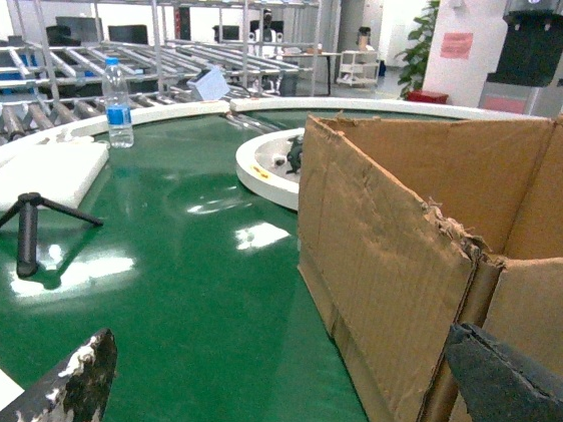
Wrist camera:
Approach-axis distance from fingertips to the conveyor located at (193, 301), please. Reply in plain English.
Roughly 12.3 inches ahead of the tips.
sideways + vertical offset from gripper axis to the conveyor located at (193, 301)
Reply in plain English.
Go 3.1 inches left and 9.1 inches down.
